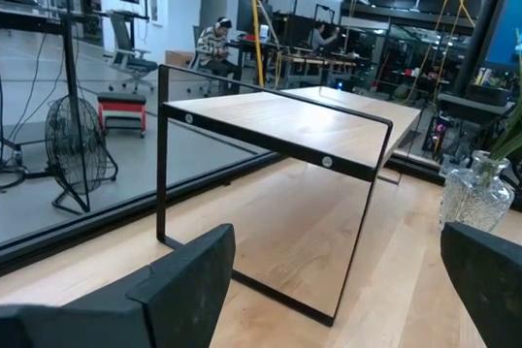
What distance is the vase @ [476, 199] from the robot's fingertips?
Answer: Roughly 35.2 cm
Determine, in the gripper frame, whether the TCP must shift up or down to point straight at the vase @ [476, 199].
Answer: Down
